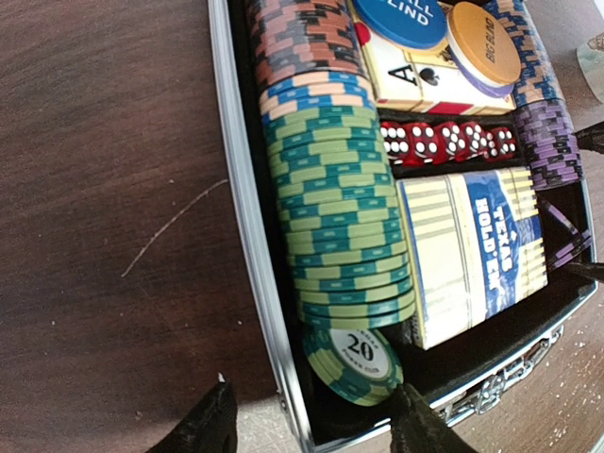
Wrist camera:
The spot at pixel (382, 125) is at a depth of 0.116 meters.
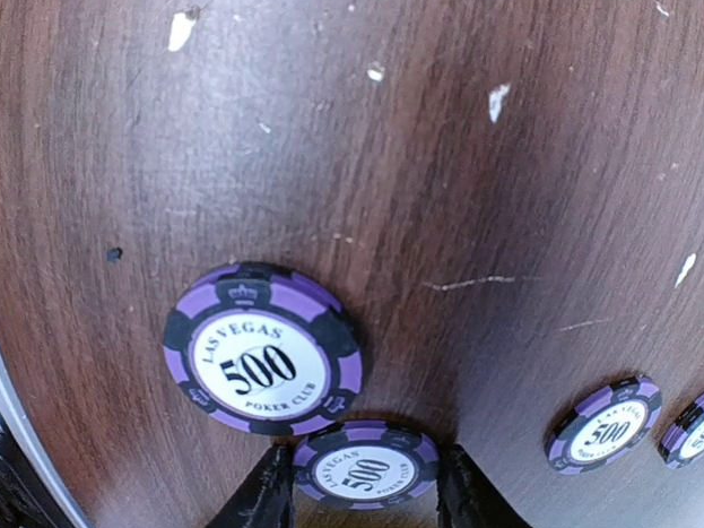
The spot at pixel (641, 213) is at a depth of 0.063 meters.
